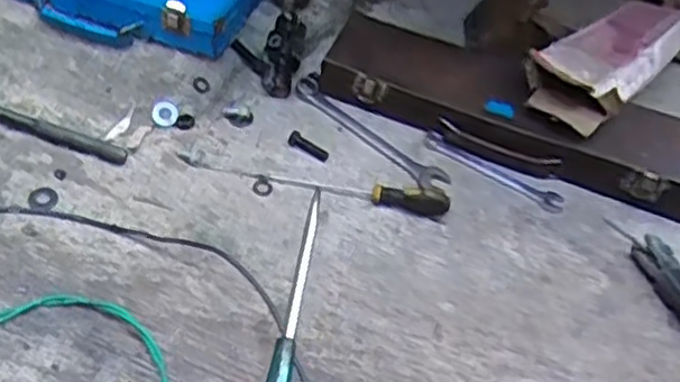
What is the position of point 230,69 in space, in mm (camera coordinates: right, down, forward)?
(-127, -141, 891)

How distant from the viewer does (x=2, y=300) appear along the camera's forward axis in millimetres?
655

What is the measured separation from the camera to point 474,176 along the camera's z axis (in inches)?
32.64

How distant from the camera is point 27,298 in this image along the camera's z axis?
660 millimetres

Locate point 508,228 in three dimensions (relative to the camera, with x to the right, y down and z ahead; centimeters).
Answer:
(17.0, 3.8, 78.6)

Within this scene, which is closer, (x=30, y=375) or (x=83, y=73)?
(x=30, y=375)

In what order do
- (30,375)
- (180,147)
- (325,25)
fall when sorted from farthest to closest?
(325,25), (180,147), (30,375)

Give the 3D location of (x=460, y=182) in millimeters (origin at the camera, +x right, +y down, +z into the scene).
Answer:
(127, -9, 822)

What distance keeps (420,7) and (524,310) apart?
504 mm

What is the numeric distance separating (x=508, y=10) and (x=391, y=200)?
322 mm

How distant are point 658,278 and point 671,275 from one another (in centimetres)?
1.4

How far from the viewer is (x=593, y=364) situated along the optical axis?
2.257 ft

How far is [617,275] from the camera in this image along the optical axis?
30.06 inches

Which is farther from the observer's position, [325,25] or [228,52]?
[325,25]

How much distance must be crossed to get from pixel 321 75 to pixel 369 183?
0.16 metres

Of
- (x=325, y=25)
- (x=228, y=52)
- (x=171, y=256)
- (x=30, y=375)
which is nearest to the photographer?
(x=30, y=375)

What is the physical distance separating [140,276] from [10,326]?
0.376 ft

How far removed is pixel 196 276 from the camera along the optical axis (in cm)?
69.5

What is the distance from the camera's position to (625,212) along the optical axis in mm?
831

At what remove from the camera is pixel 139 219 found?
2.395 feet

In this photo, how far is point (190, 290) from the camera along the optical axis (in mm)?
684

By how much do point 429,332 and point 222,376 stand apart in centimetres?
18.5

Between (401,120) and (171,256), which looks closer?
(171,256)
